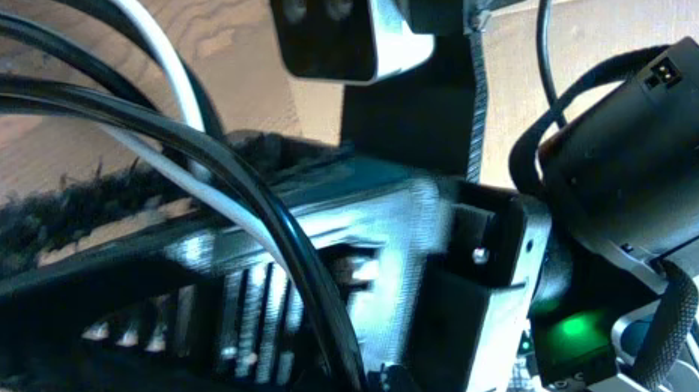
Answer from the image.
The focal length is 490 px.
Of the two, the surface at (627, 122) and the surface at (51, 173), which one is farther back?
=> surface at (51, 173)
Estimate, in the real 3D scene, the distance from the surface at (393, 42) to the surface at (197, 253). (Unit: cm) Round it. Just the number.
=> 7
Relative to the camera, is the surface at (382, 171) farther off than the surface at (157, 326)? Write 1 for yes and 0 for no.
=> 1
